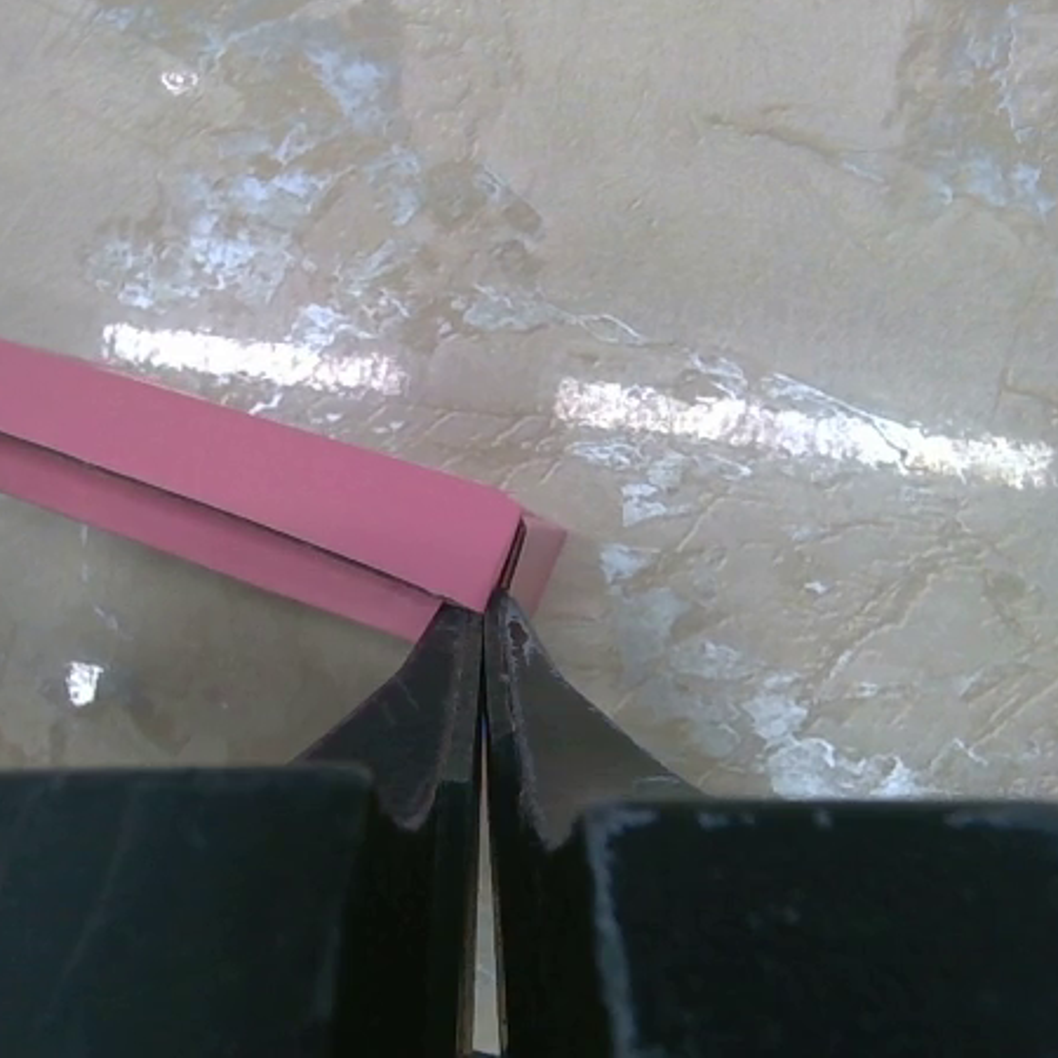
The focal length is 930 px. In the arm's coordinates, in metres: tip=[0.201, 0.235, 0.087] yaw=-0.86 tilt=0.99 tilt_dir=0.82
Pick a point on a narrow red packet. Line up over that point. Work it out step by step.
Narrow red packet: pixel (360, 534)
Going straight down, the gripper lands at: (540, 613)
Gap right in the picture ≈ -0.018 m
Gap up in the picture ≈ 0.013 m
Picture right, in the arm's axes = (cos(yaw), sin(yaw)) = (cos(-0.86), sin(-0.86)) = (0.652, -0.758)
Picture up, in the arm's axes = (-sin(yaw), cos(yaw)) = (0.758, 0.652)
Move = gap right * picture right + gap up * picture up = -0.018 * (0.652, -0.758) + 0.013 * (0.758, 0.652) = (-0.002, 0.022) m
Goal = tip + move = (0.201, 0.235) + (-0.002, 0.022) = (0.199, 0.257) m
Length of the move = sqrt((-0.002)^2 + 0.022^2) = 0.022 m
Already lined up (within 0.02 m)? 0.022 >= 0.02, so no
